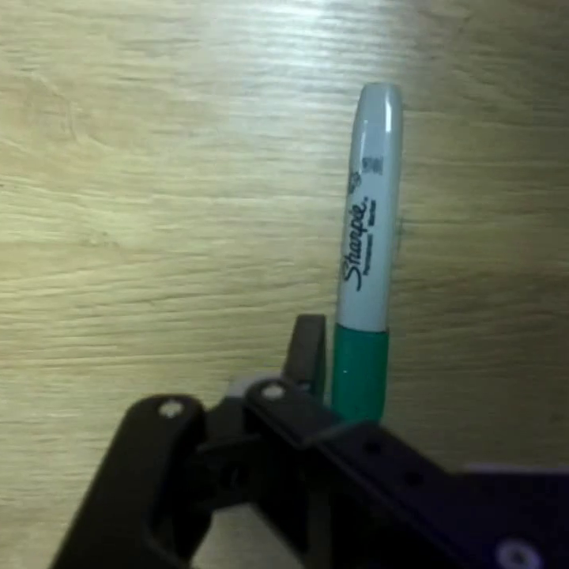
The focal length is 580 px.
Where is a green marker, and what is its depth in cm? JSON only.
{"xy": [374, 155], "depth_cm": 21.4}
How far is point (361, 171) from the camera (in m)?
0.216
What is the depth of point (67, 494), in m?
0.242
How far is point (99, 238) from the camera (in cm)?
22.4
